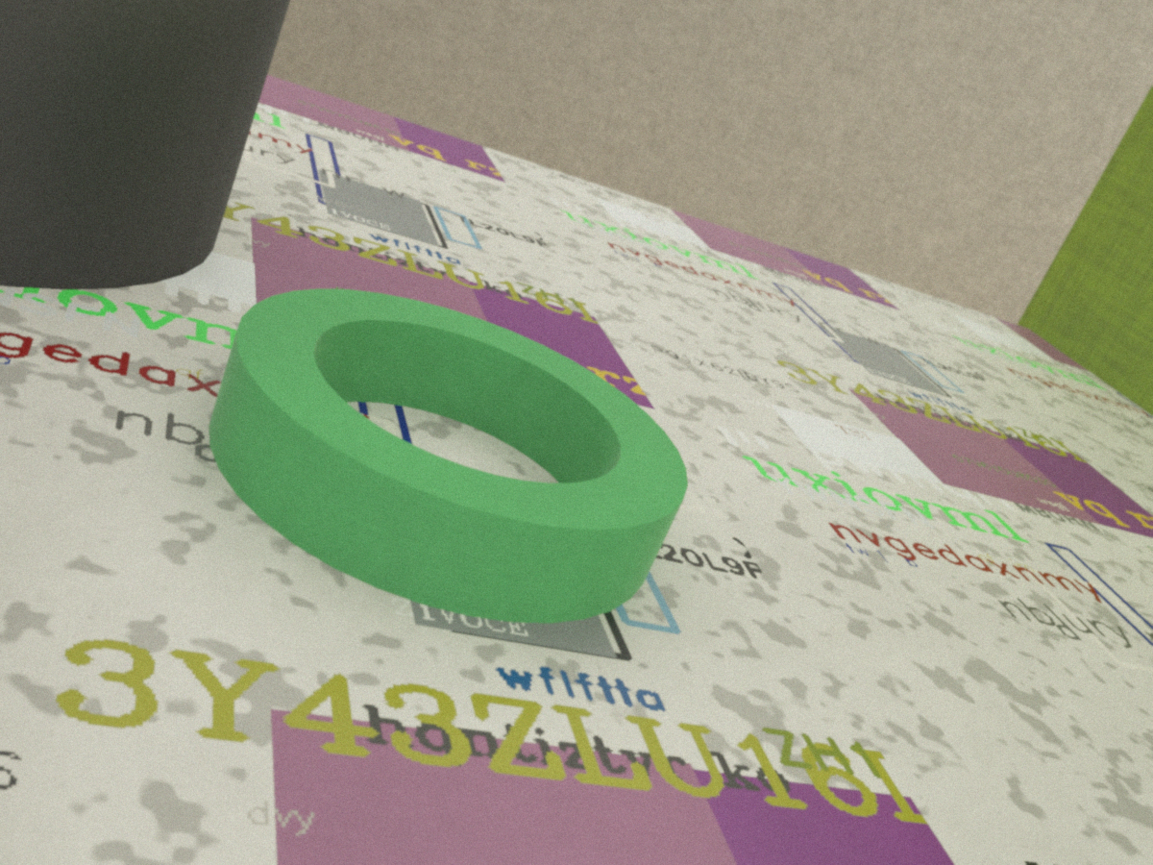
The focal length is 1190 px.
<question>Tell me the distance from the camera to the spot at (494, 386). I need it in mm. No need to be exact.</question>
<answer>The camera is 320 millimeters from the spot at (494, 386).</answer>
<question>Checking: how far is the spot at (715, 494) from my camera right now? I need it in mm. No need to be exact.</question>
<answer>It's roughly 348 millimeters from the lens.</answer>
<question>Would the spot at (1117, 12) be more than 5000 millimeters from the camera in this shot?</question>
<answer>no</answer>
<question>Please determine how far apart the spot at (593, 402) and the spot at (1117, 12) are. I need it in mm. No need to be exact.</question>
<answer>I'd say 2806 millimeters.</answer>
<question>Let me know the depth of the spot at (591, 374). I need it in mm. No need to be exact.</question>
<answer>Roughly 326 millimeters.</answer>
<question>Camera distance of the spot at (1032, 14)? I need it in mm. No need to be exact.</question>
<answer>Its depth is about 2721 millimeters.</answer>
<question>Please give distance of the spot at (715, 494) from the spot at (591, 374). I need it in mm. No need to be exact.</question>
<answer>Around 55 millimeters.</answer>
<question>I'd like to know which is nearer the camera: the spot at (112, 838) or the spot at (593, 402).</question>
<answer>It's the spot at (112, 838).</answer>
